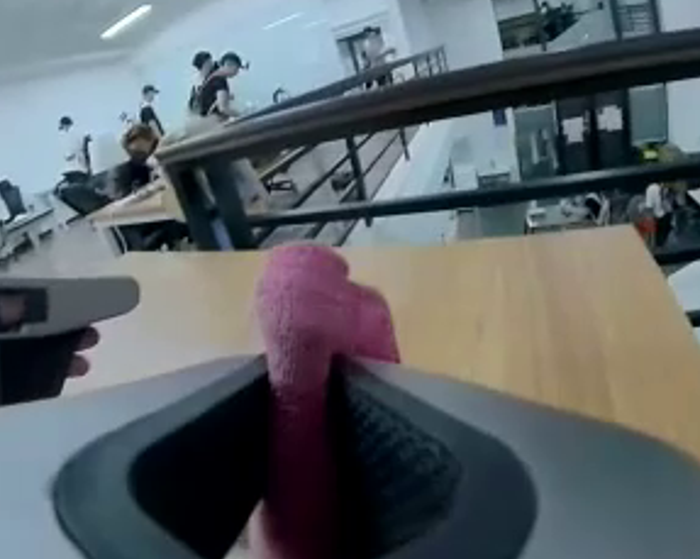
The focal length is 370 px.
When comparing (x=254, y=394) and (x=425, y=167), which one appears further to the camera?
(x=425, y=167)

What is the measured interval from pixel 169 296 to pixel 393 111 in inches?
22.01

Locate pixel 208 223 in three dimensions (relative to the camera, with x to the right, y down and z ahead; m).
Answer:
(-0.402, -0.149, 0.992)

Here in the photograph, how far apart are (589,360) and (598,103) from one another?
6.513 m

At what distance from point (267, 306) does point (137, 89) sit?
634.8 centimetres

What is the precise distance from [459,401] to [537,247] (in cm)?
52.4

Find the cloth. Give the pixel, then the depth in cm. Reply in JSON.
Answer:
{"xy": [298, 396], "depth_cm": 10.6}

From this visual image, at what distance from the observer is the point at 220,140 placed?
758mm

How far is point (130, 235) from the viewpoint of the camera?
171.5cm

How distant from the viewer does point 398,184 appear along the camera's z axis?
265.6 cm

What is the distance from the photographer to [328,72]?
449.6 centimetres

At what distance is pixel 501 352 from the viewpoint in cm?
40.6

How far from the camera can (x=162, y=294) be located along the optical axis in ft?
2.290

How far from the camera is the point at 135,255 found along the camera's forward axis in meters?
0.932

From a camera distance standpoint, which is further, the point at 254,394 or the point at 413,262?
the point at 413,262

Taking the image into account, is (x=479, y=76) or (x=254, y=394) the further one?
(x=479, y=76)

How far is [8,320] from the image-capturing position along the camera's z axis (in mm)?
151

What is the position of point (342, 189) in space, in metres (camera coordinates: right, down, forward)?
(-0.036, -0.509, 2.052)
